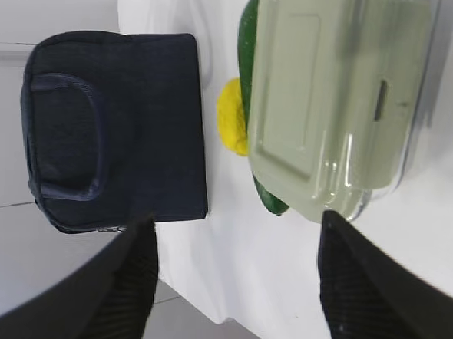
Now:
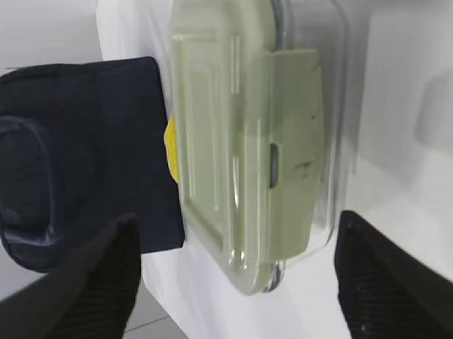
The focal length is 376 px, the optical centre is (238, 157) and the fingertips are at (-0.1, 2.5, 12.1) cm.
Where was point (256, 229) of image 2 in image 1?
[354, 158]
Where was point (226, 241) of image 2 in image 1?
[315, 175]
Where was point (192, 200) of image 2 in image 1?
[265, 147]
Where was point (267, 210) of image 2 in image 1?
[369, 141]
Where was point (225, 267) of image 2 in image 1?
[308, 200]
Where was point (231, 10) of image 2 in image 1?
out of view
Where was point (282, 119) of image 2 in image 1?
[395, 59]
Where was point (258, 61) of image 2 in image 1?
[383, 4]
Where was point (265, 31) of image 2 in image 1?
out of view
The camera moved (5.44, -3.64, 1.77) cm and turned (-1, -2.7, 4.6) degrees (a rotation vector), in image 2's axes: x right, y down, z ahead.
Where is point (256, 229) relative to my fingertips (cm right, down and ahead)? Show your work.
In image 1: (354, 158)
Lens distortion: small
With the camera's turn undone = (354, 158) rotated by (1, 2.7, -4.6) degrees = (373, 141)
Shift in x = 373 - 256 = 117 px
Pixels from centre = 373 - 238 = 135 px
Depth = (focal length * move right - pixels from centre * move ahead) / shift = (376 * 5.44 - 135 * 1.77) / 117 = (2045.44 - 238.95) / 117 = 1806.49 / 117 = 15.4 cm
Right of the camera = (x - centre x) * depth / focal length = (256 - 238) * 15.4 / 376 = 0.7 cm
Down from the camera = (y - centre y) * depth / focal length = (229 - 157) * 15.4 / 376 = 2.9 cm
From the fingertips = (right, down, depth) - fingertips = (0.7, 2.9, 15.4) - (-0.1, 2.5, 12.1) = (0.8, 0.4, 3.3) cm
Between the fingers? no
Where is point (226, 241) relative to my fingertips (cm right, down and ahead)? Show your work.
In image 1: (315, 175)
Lens distortion: small
With the camera's turn undone = (315, 175) rotated by (1, 2.7, -4.6) degrees = (335, 162)
Shift in x = 335 - 226 = 109 px
Pixels from centre = 335 - 238 = 97 px
Depth = (focal length * move right - pixels from centre * move ahead) / shift = (376 * 5.44 - 97 * 1.77) / 109 = (2045.44 - 171.69) / 109 = 1873.75 / 109 = 17.2 cm
Right of the camera = (x - centre x) * depth / focal length = (226 - 238) * 17.2 / 376 = -0.5 cm
Down from the camera = (y - centre y) * depth / focal length = (241 - 157) * 17.2 / 376 = 3.8 cm
From the fingertips = (right, down, depth) - fingertips = (-0.5, 3.8, 17.2) - (-0.1, 2.5, 12.1) = (-0.4, 1.3, 5.1) cm
Between the fingers? no
